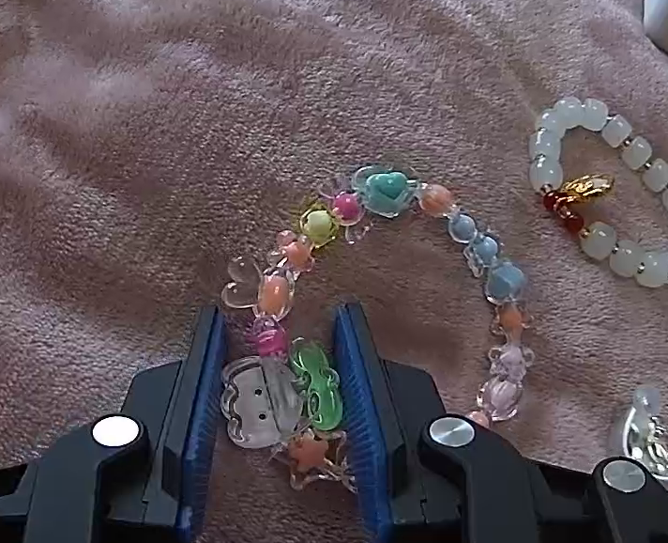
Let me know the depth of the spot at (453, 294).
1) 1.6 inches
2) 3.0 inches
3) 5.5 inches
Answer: 3)
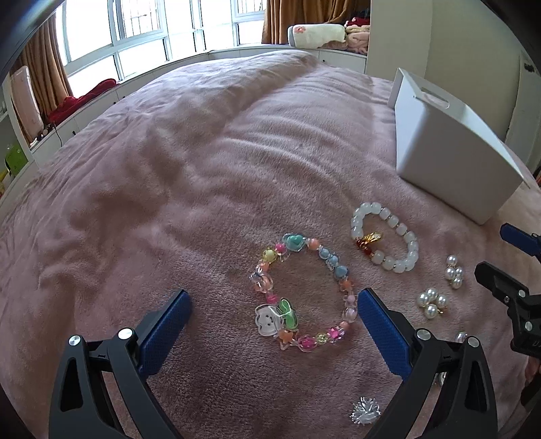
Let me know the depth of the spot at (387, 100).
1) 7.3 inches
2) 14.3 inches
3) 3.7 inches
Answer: 2)
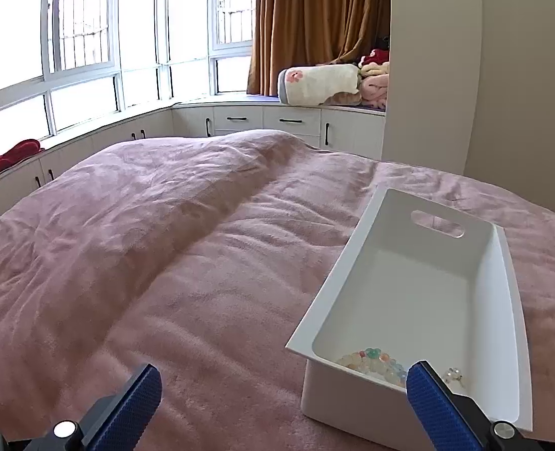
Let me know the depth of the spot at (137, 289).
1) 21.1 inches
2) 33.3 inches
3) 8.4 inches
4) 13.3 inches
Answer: 4)
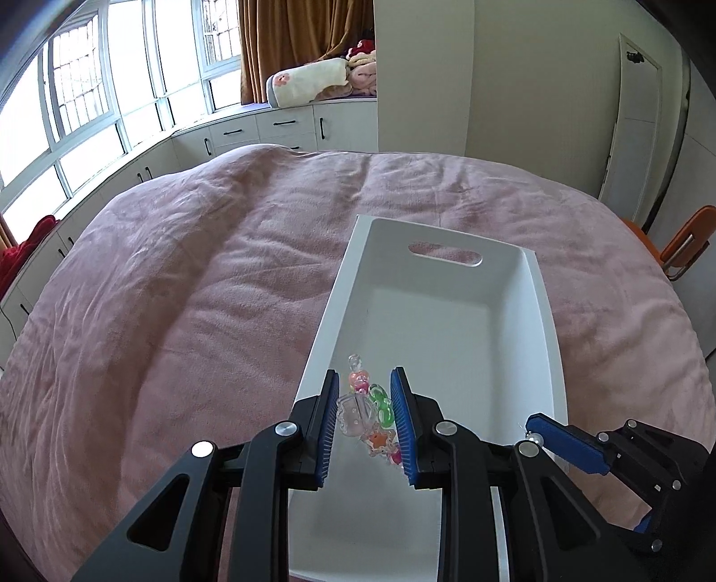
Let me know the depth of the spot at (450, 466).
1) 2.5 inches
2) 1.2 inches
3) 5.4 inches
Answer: 1)
